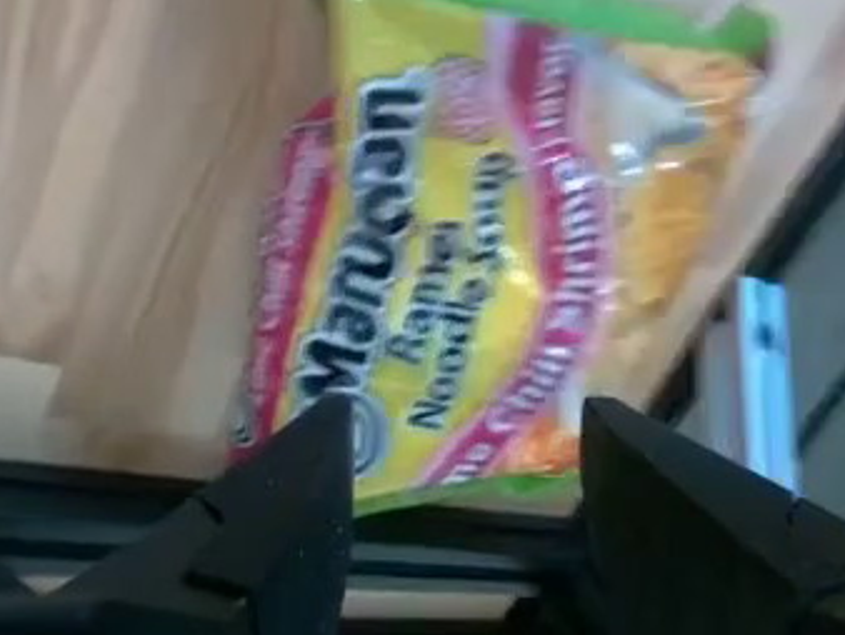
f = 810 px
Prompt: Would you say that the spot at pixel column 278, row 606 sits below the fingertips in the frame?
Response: yes

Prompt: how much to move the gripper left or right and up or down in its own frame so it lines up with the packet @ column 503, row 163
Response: right 1.2 cm and up 2.5 cm

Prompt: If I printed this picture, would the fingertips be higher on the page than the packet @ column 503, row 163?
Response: no

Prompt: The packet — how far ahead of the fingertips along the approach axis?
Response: around 6.6 cm

